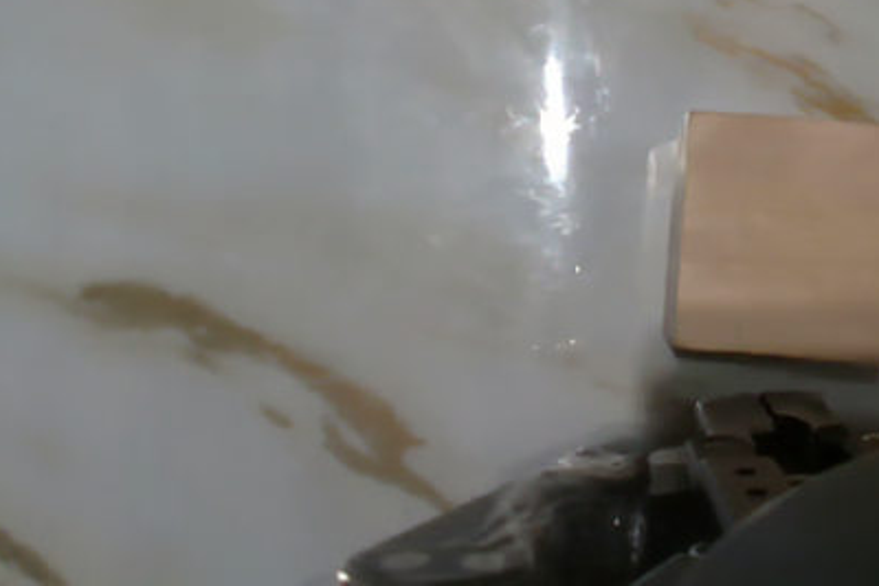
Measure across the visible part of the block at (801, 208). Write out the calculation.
Real span: about 4.8 cm
Edges: (791, 356), (808, 119)
Span in the image = sqrt((808 - 791)^2 + (356 - 119)^2) = 238 px
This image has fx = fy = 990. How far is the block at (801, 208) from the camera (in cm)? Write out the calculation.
Depth = focal length * real span / span in the image = 990 * 4.8 / 238 = 20.0 cm
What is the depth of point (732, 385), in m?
0.25
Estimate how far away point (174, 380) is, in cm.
24.9
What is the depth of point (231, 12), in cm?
25.4
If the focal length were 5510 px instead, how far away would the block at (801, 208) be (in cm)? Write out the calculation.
Depth = focal length * real span / span in the image = 5510 * 4.8 / 238 = 111.1 cm
